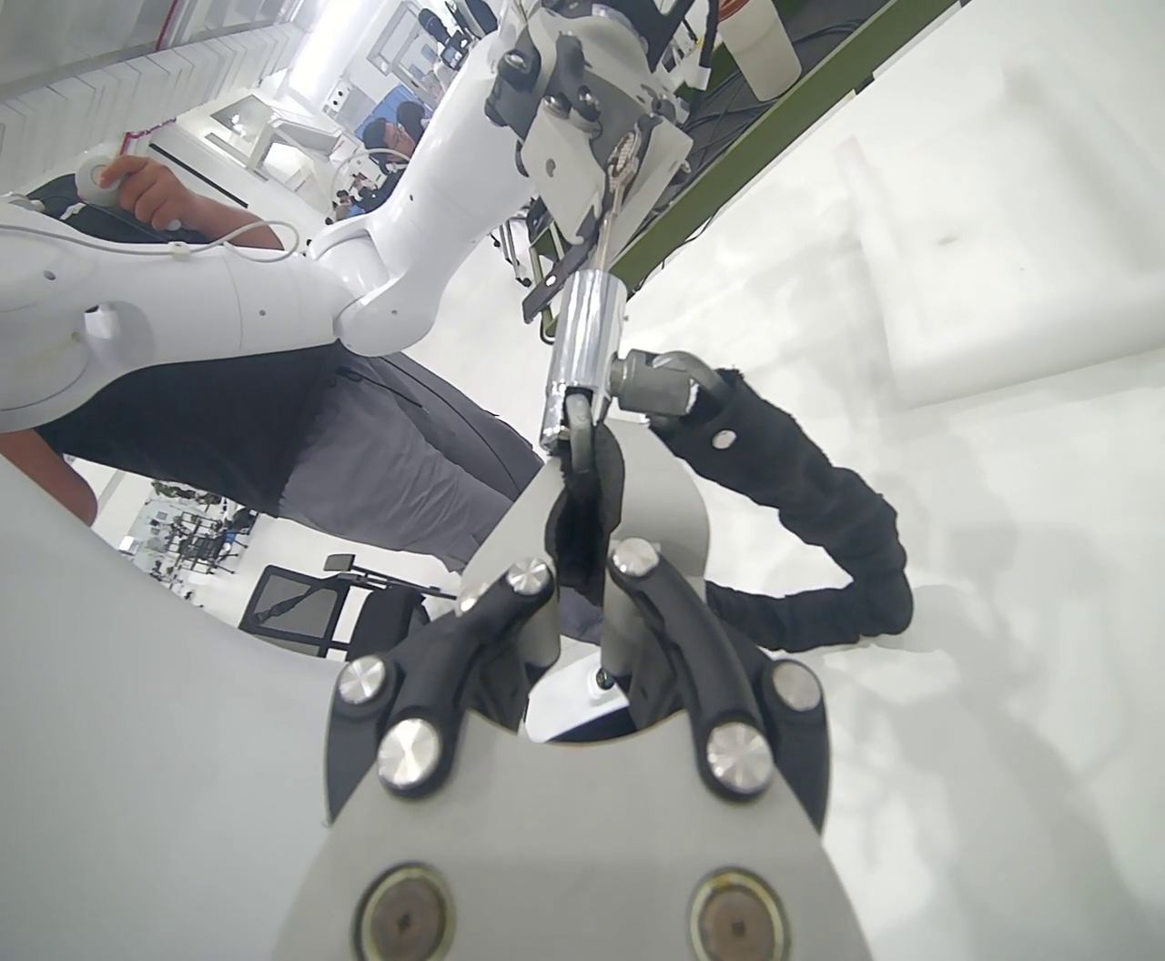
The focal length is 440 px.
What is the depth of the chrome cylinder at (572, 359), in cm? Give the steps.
Real size ≈ 1.7 cm
Edge pixels: (552, 356), (610, 366)
Size in pixels = √((610 - 552)² + (366 - 356)²) = 59 px
Depth = focal length × real size / size in pixels = 440 × 1.7 / 59 = 12.7 cm
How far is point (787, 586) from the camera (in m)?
0.306
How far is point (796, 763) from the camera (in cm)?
5.9
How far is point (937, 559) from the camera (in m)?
0.252
